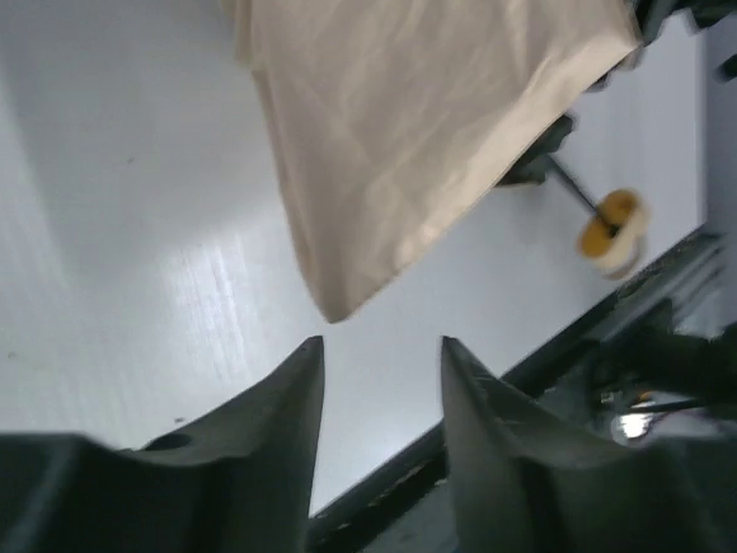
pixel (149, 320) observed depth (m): 0.20
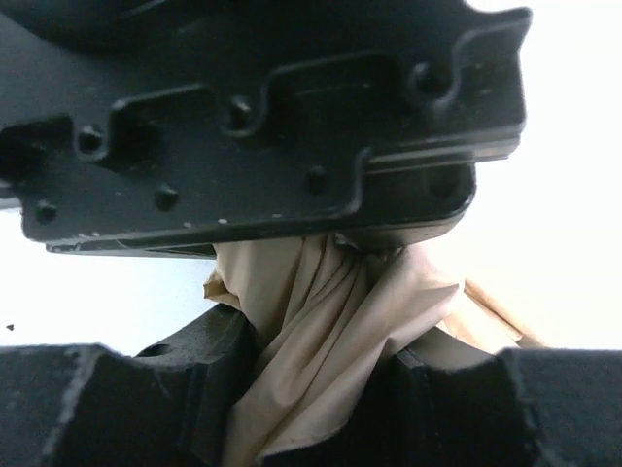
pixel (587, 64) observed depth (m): 0.25
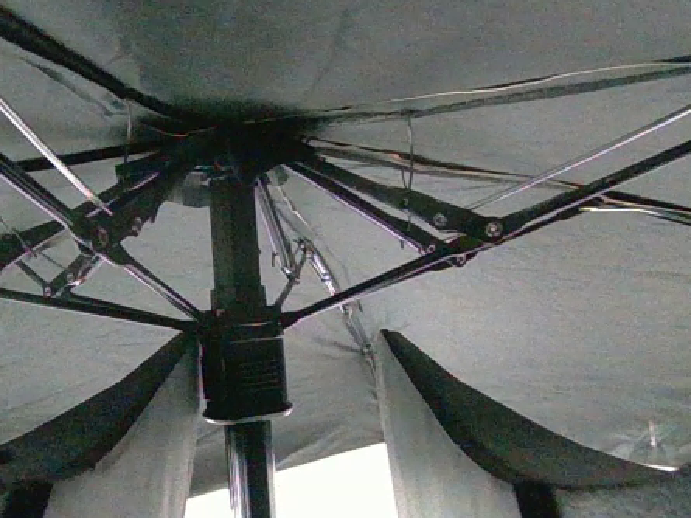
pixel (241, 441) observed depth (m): 0.14
